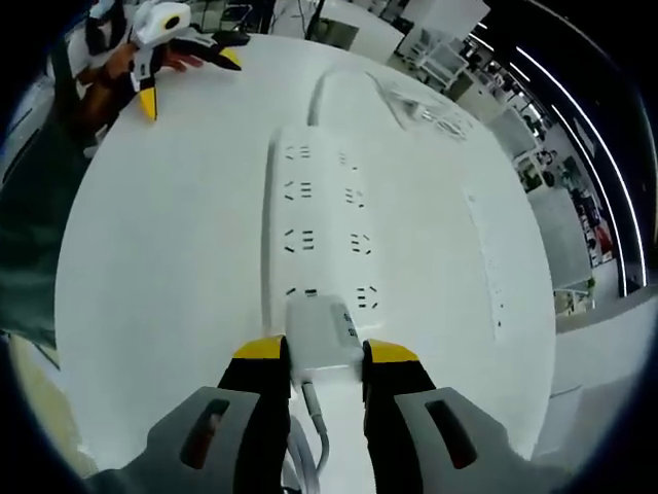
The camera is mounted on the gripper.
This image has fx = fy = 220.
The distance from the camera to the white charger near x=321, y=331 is 4.1 inches.
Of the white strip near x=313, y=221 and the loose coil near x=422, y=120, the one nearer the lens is the white strip.
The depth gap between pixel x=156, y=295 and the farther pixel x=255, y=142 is 3.3 inches.
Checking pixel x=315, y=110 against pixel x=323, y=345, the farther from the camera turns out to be pixel x=315, y=110.
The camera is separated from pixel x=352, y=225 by 7.3 inches.
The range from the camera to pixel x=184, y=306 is 5.7 inches.
